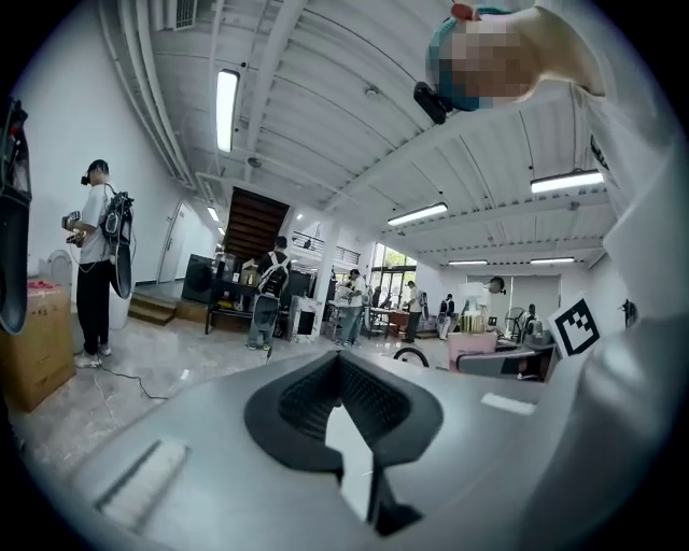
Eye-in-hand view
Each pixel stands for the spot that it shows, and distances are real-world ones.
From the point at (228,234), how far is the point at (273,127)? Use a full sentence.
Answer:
The actual distance between the point at (228,234) and the point at (273,127) is close to 10.3 feet.
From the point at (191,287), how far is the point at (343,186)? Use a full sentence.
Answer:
The actual distance between the point at (191,287) and the point at (343,186) is close to 11.2 feet.
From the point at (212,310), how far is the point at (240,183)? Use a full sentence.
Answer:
The actual distance between the point at (212,310) and the point at (240,183) is close to 7.8 feet.
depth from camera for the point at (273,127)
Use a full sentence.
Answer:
Along the camera's viewing axis, the point at (273,127) is 5.3 feet out.
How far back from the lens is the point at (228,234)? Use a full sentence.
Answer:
From the viewpoint of this photo, the point at (228,234) is 12.3 feet away.
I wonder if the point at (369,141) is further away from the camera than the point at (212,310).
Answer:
no
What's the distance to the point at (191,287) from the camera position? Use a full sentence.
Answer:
The range from the camera to the point at (191,287) is 7.8 feet.
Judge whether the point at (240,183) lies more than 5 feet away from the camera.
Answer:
yes
